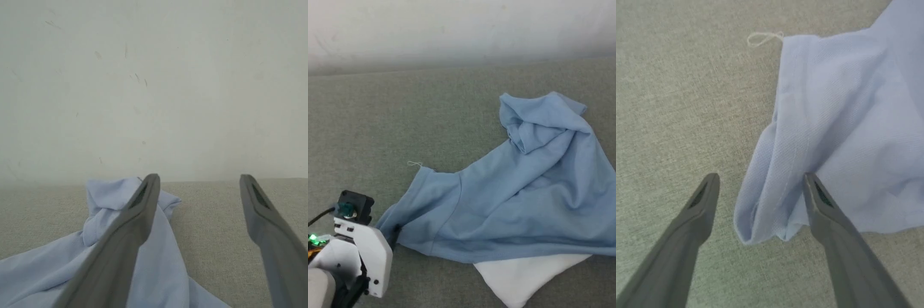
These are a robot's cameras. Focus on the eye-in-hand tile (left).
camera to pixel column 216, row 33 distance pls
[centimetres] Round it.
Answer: About 43 centimetres.
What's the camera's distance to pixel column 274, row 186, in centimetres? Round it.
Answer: About 39 centimetres.
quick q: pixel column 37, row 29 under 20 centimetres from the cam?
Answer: No.
